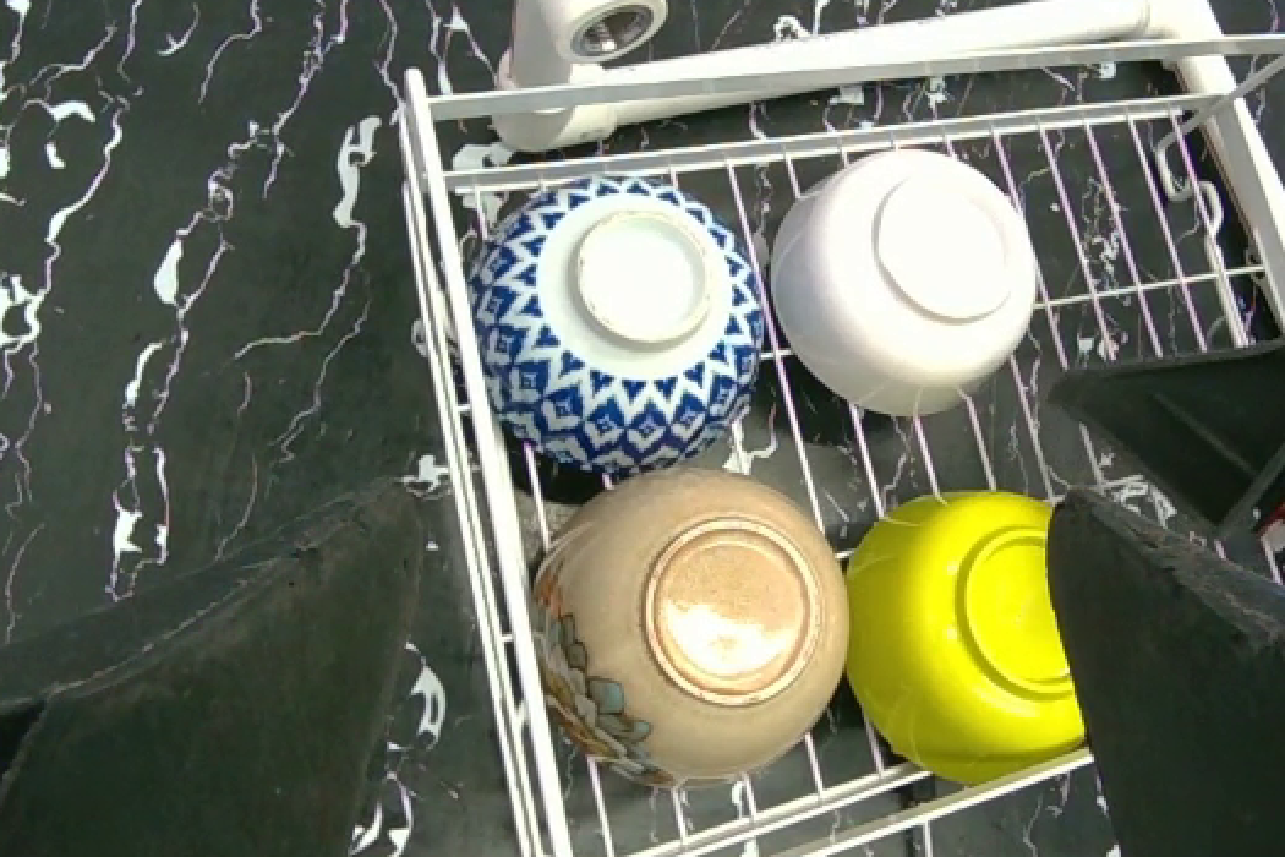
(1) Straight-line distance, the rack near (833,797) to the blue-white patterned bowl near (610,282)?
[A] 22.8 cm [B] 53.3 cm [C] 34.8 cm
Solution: A
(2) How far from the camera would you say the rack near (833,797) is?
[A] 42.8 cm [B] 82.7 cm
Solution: A
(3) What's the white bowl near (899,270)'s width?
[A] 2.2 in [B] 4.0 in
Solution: B
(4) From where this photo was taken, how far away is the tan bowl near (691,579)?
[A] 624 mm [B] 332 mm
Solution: B
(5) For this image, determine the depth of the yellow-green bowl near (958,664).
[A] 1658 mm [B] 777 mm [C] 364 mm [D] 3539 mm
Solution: C
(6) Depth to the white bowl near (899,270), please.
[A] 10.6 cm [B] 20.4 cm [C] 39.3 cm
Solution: C
